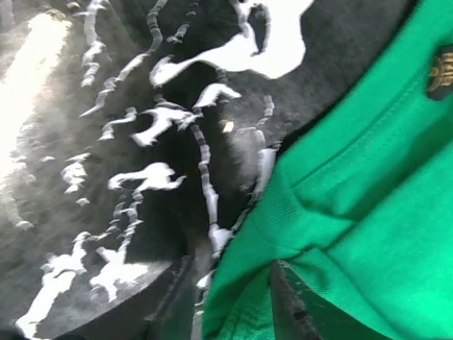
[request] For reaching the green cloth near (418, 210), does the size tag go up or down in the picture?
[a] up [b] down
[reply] [b] down
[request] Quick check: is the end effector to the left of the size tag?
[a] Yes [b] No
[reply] [a] Yes
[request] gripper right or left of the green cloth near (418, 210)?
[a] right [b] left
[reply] [b] left
